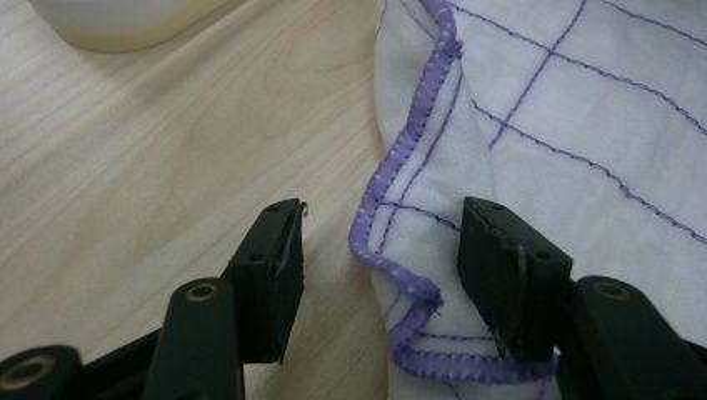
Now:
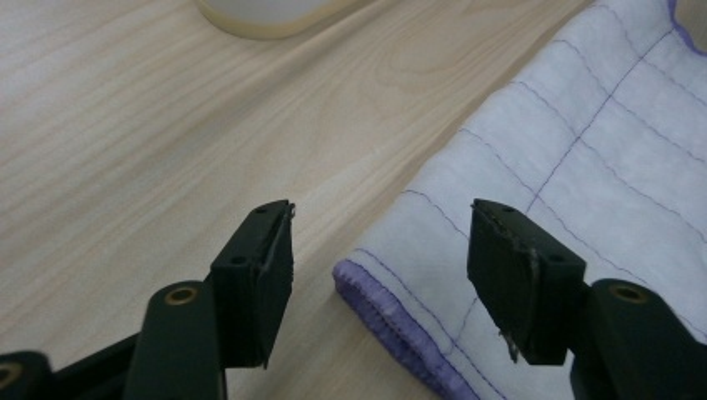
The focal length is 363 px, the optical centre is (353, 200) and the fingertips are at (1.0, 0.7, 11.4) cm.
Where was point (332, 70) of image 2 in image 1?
[208, 82]
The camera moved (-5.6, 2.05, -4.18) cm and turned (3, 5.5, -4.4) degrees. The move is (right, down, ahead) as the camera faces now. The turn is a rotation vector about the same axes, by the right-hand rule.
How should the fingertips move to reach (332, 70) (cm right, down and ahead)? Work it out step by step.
Same point in image 1: (208, 82)
Lens distortion: small
Without the rotation = (208, 82) rotated by (-3, -5.5, 4.4) degrees = (178, 86)
Parallax in x = 178 - 332 = -154 px
Pixels from centre = 178 - 353 = -175 px
Depth = (focal length * move right - pixels from centre * move ahead) / parallax = (363 * (-5.6) - (-175) * (-4.18)) / (-154) = (-2032.8 - 731.5) / (-154) = -2764.3 / (-154) = 18.0 cm
Right of the camera = (x - centre x) * depth / focal length = (332 - 353) * 18.0 / 363 = -1.0 cm
Down from the camera = (y - centre y) * depth / focal length = (70 - 200) * 18.0 / 363 = -6.4 cm
From the fingertips = (right, down, depth) - fingertips = (-1.0, -6.4, 18.0) - (1.0, 0.7, 11.4) = (-2.0, -7.1, 6.6) cm
Is that point where the fingertips would close? no
